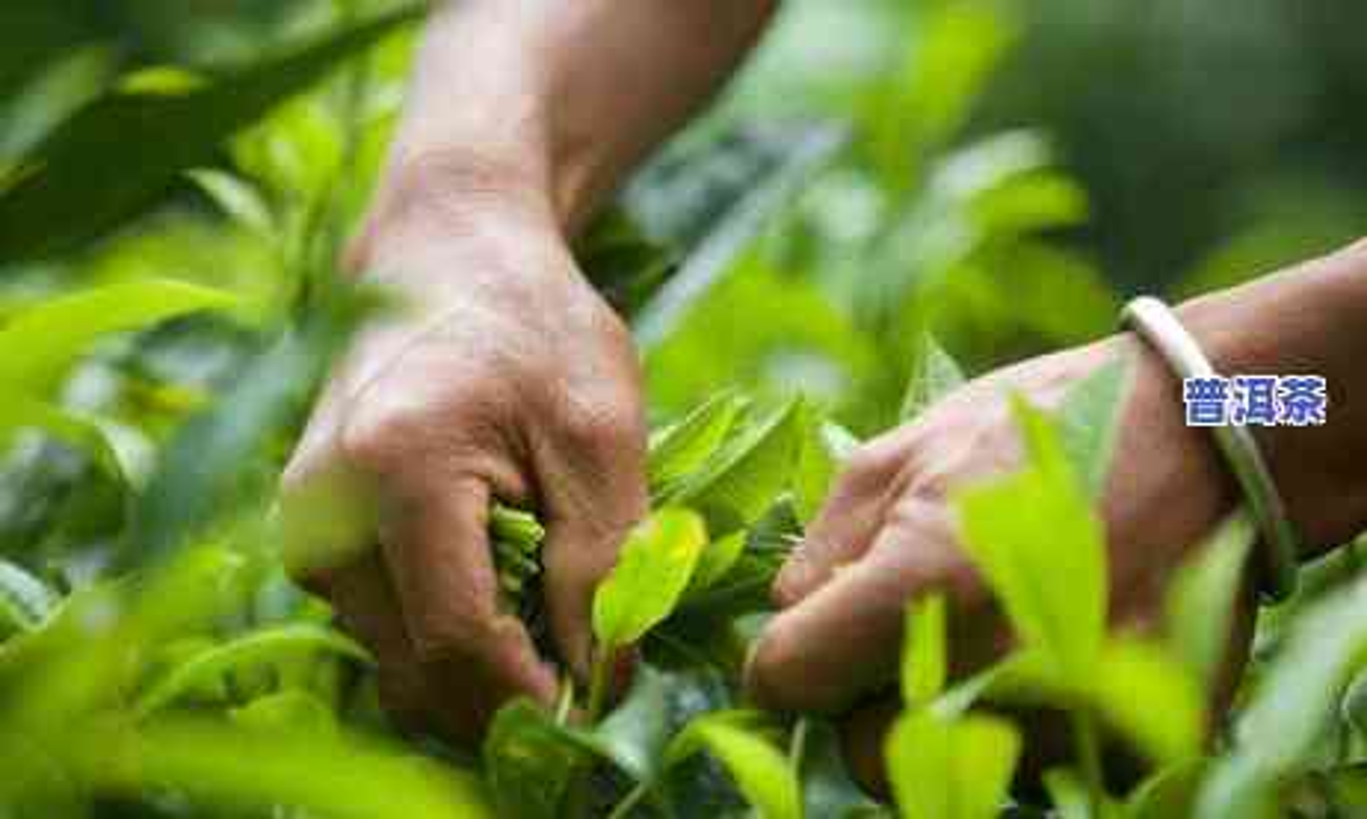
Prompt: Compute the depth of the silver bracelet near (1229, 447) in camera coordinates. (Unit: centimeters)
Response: 75.1 cm

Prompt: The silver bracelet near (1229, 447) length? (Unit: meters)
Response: 0.063 m

